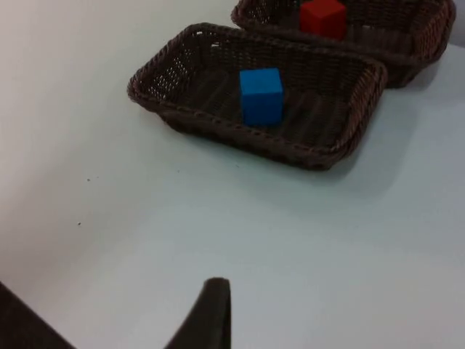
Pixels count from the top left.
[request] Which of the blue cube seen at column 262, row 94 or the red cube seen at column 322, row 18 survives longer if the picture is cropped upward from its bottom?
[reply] the red cube
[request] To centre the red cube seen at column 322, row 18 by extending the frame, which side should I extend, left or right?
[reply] right
